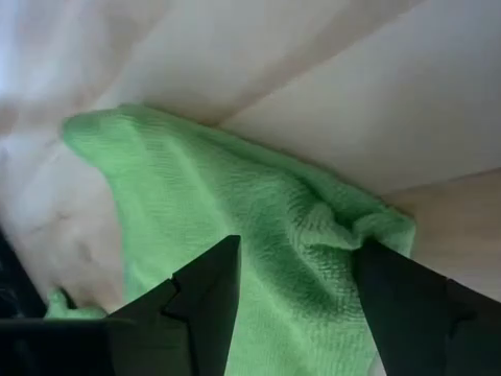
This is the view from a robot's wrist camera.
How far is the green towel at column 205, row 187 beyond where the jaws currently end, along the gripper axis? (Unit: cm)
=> 3.0 cm
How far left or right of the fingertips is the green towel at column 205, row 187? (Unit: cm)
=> Left 3.5 cm
